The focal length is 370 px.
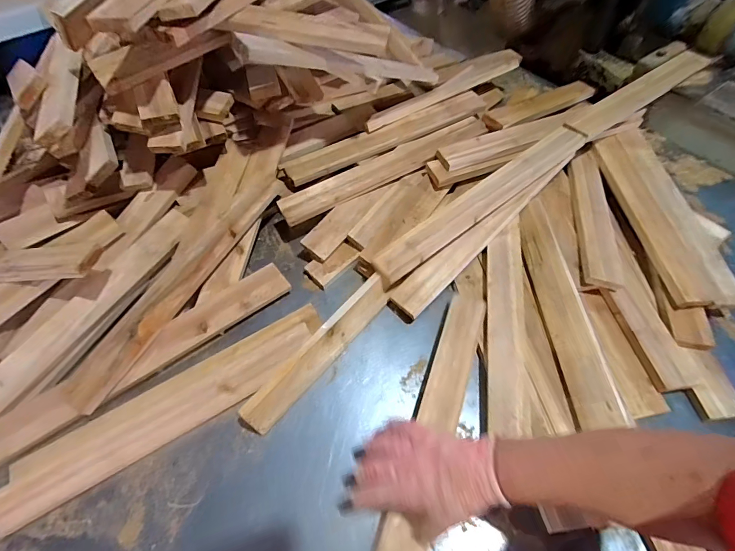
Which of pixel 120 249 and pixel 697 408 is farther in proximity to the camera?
pixel 120 249

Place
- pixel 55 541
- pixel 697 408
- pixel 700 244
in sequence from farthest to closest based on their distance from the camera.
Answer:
pixel 700 244 > pixel 697 408 > pixel 55 541

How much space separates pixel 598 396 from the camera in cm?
54.6

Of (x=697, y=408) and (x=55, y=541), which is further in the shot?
(x=697, y=408)

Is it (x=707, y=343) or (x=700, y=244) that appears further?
(x=700, y=244)

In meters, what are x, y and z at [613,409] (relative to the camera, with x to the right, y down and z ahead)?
(0.350, 0.191, 0.527)

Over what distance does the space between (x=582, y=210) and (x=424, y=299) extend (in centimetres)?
38.7

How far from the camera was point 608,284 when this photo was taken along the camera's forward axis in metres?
0.652

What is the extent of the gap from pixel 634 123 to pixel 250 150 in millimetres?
885

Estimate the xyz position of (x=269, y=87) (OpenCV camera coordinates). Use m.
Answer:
(-0.196, -0.378, 0.742)

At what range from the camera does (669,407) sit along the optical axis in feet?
1.895

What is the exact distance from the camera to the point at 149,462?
563 millimetres

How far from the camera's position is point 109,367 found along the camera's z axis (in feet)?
1.920

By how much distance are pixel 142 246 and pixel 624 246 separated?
95.9 cm

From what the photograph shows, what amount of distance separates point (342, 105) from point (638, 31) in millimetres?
979

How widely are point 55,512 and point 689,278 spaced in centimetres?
107.3

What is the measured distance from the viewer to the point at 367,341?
25.89 inches

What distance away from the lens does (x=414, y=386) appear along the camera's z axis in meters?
0.616

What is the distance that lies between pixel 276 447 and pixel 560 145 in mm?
787

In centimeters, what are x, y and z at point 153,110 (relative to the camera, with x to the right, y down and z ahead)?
(-35.5, -27.3, 61.4)

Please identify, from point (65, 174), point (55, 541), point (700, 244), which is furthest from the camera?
point (65, 174)

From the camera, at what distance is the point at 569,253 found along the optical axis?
2.286 feet

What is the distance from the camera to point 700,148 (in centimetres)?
90.8
